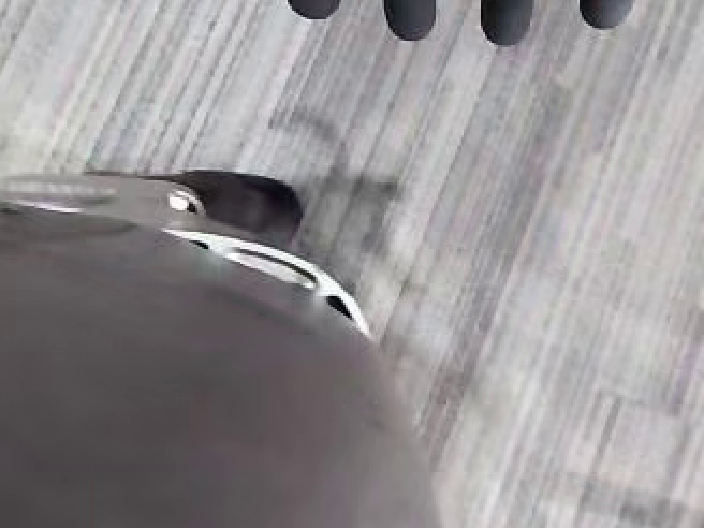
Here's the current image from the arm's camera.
### Is the camera closer to pixel (243, 419) than to pixel (192, 3)? Return a boolean.
True

### Tell me how far it is between pixel (593, 187) and pixel (402, 217).
200 millimeters

### What's the z-distance of pixel (593, 187) from the camera?
628 millimeters

### If you measured straight from pixel (243, 419) to pixel (192, 3) with a ruler, what would you get?
519 millimeters

### What's the depth to pixel (380, 520)?
140 millimeters

